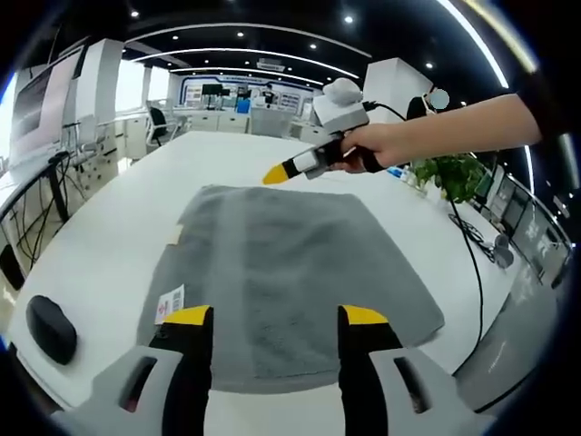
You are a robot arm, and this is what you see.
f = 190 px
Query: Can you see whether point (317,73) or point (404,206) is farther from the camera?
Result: point (317,73)
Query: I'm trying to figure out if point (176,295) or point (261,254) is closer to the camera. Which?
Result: point (176,295)
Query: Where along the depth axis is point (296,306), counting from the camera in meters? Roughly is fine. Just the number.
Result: 0.19
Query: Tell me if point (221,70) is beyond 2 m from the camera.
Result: yes
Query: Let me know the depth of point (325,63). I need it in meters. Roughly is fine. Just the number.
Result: 3.83
